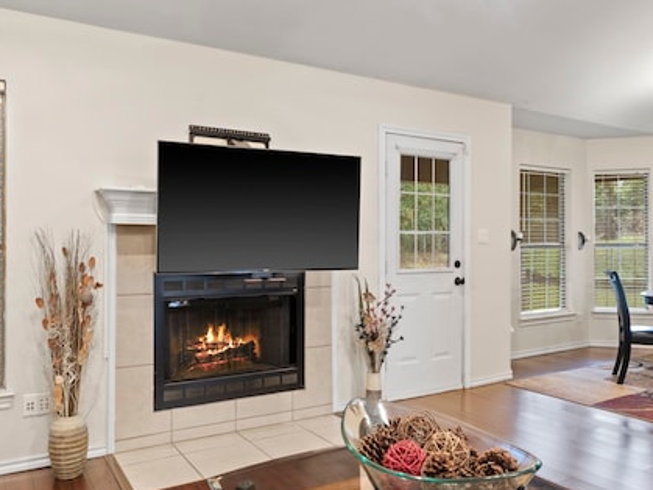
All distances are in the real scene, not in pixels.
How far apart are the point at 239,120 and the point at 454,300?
7.75 feet

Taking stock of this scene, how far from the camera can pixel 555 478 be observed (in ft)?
9.66

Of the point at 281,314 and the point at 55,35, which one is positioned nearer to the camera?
the point at 55,35

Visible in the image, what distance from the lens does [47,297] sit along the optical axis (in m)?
2.99

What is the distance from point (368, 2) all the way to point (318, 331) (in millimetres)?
2179

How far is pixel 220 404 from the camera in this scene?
11.6 ft

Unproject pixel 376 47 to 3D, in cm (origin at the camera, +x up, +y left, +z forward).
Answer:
(135, -34, 376)

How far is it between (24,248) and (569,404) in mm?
3872

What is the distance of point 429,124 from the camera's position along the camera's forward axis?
4474mm

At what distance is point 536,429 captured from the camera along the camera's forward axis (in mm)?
3700

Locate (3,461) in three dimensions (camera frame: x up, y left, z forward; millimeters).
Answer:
(-1130, 1692, 2897)

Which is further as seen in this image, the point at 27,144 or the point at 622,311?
the point at 622,311

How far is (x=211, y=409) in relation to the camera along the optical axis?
138 inches

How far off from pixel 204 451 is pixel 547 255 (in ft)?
15.4

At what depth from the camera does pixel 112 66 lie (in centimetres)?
316

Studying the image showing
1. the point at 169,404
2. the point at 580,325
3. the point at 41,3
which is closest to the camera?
the point at 41,3

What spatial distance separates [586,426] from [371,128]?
254 cm

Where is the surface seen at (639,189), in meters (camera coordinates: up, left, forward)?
(0.65, -3.66, 6.52)

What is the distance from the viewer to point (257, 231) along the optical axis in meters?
3.12

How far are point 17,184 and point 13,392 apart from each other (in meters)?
1.10

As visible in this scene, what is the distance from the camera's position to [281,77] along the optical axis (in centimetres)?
374

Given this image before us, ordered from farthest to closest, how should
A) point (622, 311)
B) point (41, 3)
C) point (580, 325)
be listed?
point (580, 325), point (622, 311), point (41, 3)
